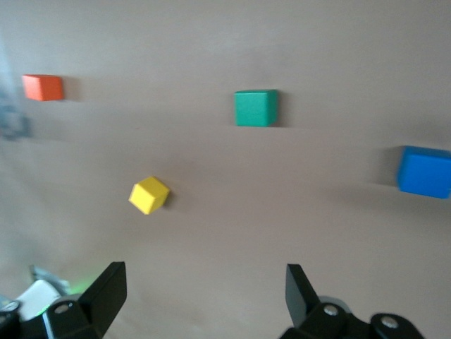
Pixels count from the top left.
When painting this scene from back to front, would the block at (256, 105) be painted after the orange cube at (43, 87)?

yes

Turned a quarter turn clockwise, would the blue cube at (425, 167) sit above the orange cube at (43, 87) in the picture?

no

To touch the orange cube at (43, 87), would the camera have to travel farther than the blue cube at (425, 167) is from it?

yes

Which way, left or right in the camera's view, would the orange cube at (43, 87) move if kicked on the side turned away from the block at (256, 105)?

right

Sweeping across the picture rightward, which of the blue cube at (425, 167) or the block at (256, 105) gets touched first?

the block

